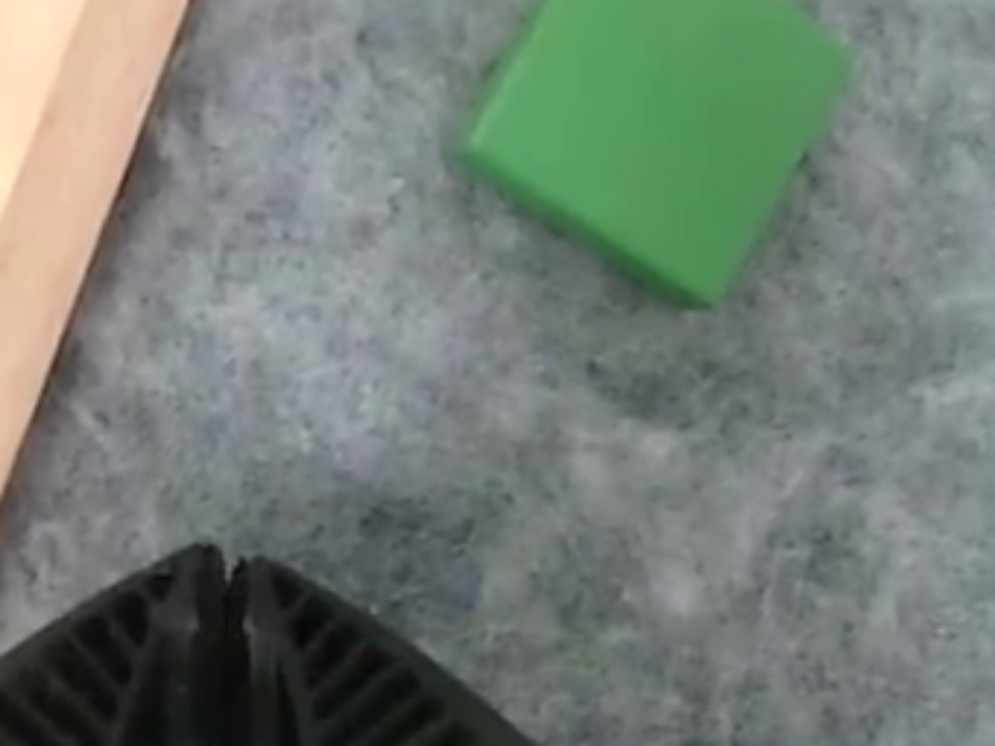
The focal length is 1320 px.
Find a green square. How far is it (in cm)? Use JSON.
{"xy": [651, 98], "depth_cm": 15.3}
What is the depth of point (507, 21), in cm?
15.9
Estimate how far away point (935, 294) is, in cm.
16.9
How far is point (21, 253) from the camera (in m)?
0.139
